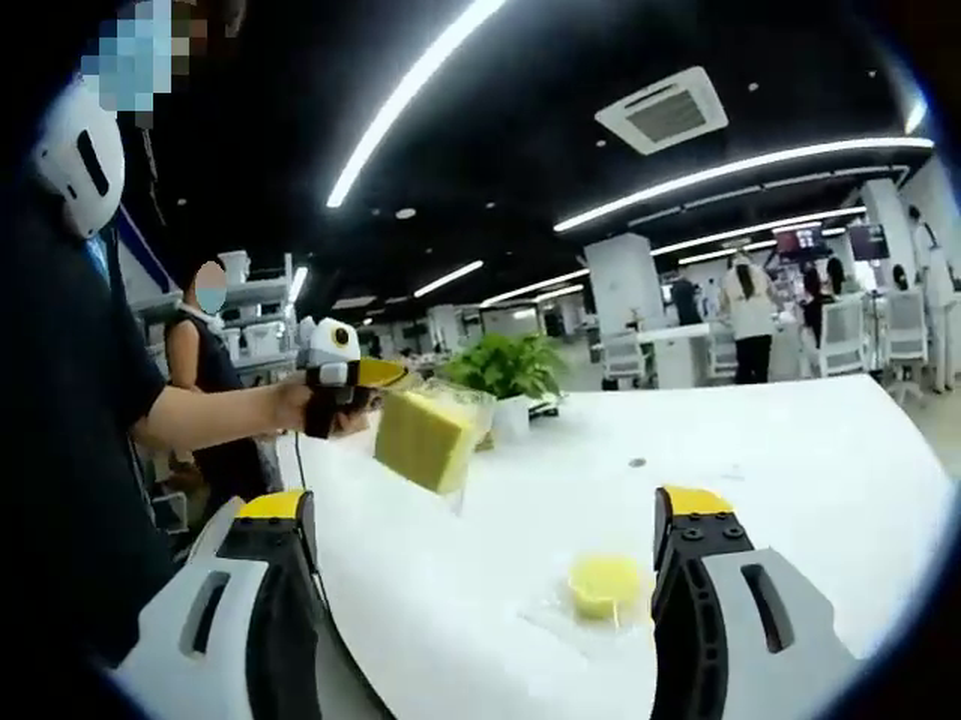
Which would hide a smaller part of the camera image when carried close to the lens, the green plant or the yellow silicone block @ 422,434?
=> the yellow silicone block
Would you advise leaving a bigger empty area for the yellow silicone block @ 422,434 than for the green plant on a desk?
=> no
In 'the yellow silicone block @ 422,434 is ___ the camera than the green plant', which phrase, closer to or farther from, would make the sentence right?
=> closer to
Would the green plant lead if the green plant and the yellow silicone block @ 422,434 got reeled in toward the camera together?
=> no
